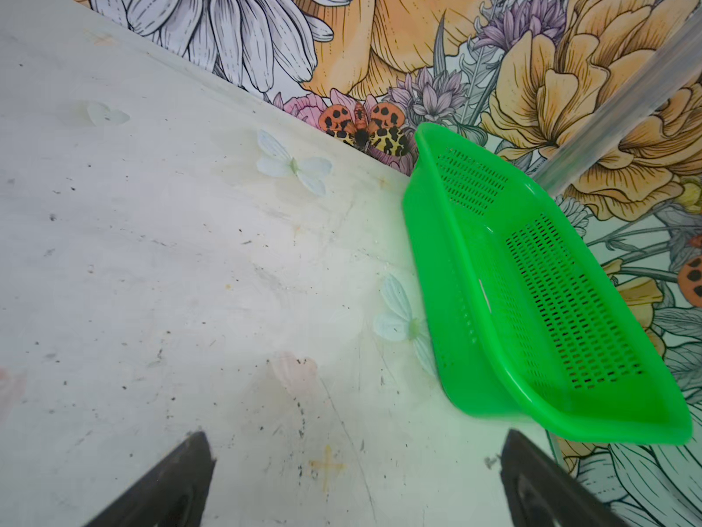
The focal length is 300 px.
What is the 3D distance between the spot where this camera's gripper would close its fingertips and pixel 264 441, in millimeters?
129

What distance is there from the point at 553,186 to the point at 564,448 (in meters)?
0.376

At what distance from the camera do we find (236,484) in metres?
0.173

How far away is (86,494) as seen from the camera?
0.478 ft

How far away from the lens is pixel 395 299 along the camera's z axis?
323mm

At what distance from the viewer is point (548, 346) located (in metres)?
0.383

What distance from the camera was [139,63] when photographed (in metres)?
0.365

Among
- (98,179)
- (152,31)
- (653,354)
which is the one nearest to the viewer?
(98,179)

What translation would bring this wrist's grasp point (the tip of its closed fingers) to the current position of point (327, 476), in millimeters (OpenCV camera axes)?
(-16, 82, 104)

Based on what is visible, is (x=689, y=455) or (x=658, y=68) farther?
(x=658, y=68)

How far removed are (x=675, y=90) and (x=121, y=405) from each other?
66.4cm

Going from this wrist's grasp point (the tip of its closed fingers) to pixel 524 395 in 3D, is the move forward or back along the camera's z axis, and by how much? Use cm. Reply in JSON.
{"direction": "forward", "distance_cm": 9.5}

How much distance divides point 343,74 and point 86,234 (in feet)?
1.225

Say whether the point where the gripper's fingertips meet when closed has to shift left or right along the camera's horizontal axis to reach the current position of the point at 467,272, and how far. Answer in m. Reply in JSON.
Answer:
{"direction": "right", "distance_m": 0.094}

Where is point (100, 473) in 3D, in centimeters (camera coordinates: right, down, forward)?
(-13.2, 10.4, 15.2)

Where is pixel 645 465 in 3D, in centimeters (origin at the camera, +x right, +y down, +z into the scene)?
(30.6, 19.6, 28.9)

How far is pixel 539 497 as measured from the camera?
0.227ft

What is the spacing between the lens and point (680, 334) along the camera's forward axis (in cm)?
30.1

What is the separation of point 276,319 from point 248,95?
0.333m

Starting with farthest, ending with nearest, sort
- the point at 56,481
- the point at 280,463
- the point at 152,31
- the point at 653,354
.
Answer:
the point at 152,31, the point at 653,354, the point at 280,463, the point at 56,481

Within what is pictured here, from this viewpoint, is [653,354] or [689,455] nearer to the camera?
[689,455]

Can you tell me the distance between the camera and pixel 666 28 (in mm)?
381

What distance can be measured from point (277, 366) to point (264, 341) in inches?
0.84

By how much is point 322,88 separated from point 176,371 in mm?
415

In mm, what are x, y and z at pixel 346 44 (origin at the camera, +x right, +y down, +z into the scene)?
(-5, -279, 420)

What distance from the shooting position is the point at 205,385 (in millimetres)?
196

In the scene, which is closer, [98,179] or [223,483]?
[223,483]
